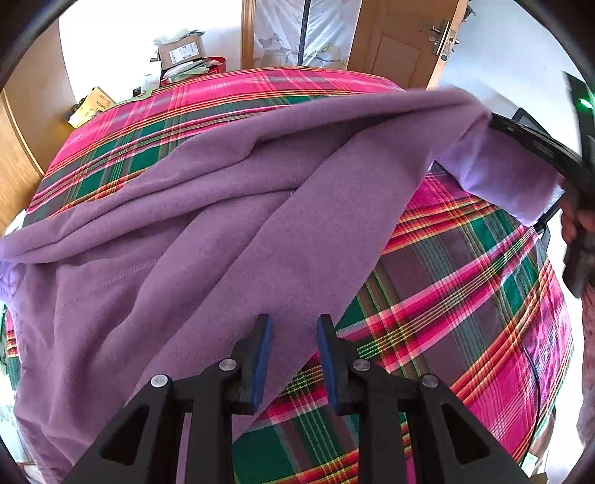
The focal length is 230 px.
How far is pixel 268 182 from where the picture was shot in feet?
0.53

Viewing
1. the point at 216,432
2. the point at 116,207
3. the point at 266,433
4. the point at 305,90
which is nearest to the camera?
the point at 216,432

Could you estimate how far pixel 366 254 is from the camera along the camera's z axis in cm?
15.2

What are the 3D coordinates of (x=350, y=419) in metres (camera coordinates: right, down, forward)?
(0.034, 0.096, 0.112)

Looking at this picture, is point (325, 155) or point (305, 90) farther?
point (305, 90)

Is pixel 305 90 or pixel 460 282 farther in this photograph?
pixel 305 90

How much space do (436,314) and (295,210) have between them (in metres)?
0.13

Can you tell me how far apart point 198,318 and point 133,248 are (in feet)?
0.25

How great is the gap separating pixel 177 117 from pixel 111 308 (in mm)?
257

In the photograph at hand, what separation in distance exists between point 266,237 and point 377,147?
127mm

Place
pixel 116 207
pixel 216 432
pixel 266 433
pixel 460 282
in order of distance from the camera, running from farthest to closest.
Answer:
1. pixel 460 282
2. pixel 116 207
3. pixel 266 433
4. pixel 216 432

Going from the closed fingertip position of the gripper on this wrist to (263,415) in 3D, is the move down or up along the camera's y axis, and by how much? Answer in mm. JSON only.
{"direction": "down", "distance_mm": 54}

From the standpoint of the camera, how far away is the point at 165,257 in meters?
0.13

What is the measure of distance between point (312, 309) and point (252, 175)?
104 mm

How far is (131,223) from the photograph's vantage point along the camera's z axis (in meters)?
0.13

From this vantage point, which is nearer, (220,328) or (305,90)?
(220,328)

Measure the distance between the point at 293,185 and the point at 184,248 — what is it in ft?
0.30

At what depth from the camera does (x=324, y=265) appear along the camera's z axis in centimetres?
14.2

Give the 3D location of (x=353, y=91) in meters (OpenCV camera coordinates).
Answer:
(0.102, -0.300, 0.313)

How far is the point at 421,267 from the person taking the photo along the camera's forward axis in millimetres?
163

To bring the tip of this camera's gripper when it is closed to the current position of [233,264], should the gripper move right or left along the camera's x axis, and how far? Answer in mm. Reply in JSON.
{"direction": "left", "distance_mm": 36}

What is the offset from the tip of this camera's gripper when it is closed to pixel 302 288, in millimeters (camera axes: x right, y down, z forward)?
(5, -19, 5)

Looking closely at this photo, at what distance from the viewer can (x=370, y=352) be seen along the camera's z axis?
13.2 cm

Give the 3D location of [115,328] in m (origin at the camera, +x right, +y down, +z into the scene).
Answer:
(-0.111, 0.042, 0.105)

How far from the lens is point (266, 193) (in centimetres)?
16.4

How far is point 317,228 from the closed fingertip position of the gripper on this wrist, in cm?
6.1

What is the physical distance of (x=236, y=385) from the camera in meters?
0.07
